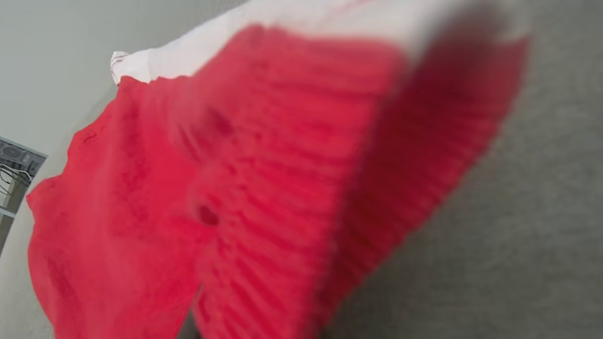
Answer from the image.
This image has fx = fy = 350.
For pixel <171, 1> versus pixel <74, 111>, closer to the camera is pixel <171, 1>.
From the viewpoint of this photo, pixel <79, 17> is 61.2 cm away.
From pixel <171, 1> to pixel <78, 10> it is 18.1 cm.
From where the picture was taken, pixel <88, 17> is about 61.3 cm away.
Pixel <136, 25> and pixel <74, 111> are 34.7 cm apart.
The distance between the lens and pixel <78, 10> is 60.0 cm.
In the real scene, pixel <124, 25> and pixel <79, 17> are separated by 8.4 cm, point to point.
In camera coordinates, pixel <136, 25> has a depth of 63.2 cm.
